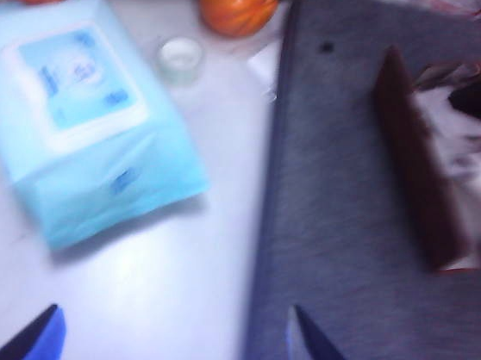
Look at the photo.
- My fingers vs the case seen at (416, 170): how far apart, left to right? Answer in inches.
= right: 6.1
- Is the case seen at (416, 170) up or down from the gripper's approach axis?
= down
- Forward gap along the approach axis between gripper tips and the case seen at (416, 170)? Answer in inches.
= 7.0
